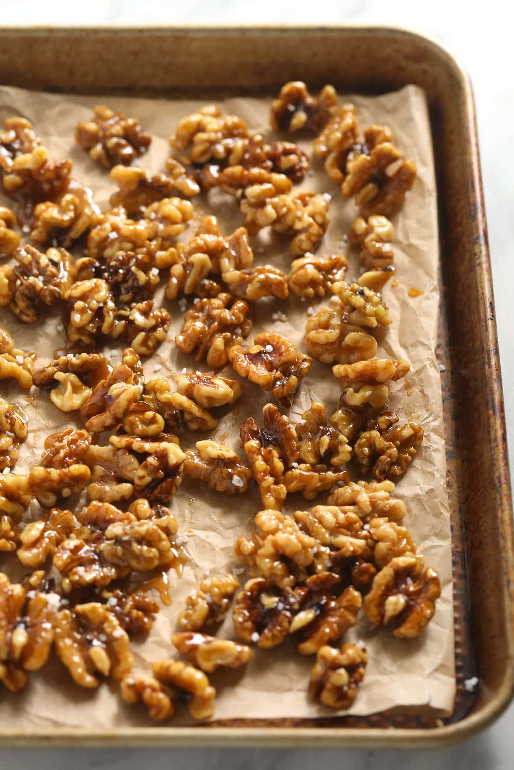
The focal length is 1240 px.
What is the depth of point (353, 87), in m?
0.482
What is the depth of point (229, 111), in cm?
47.8
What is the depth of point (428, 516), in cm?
39.7
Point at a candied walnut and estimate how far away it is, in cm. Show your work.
Location: (288, 216)
Opposite edges: (240, 206), (327, 226)
Size in the image = √((327 - 240)² + (226 - 206)²) = 89 px
True size ≈ 3.2 cm
Depth = focal length × true size / size in the image = 1240 × 3.2 / 89 = 44.6 cm
